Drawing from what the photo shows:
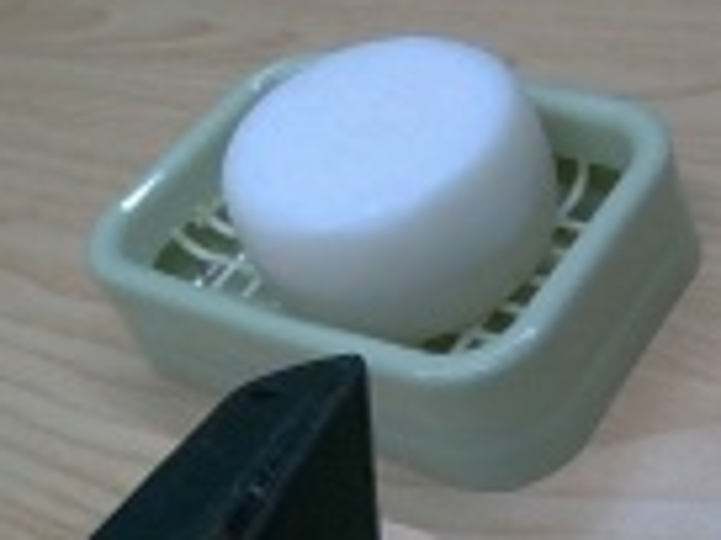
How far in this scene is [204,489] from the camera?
80mm

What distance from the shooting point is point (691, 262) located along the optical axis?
24.9 centimetres

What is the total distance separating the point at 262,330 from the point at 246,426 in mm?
149

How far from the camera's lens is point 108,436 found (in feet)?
0.926

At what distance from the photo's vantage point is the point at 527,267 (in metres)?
0.231

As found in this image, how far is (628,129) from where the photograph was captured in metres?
0.244

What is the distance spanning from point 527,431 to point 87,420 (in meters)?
0.116

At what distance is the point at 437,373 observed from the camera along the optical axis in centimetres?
21.3

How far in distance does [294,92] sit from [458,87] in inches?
1.45

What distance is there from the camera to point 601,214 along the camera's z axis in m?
0.226

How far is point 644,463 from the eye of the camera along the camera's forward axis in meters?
0.220

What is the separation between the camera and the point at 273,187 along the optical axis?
9.30 inches

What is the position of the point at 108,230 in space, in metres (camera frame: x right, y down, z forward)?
(-0.054, -0.008, 0.282)

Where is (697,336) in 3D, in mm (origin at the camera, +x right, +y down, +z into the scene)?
(71, 14, 238)

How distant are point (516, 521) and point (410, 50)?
102 millimetres

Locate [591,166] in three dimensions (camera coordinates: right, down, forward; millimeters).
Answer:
(52, -23, 257)
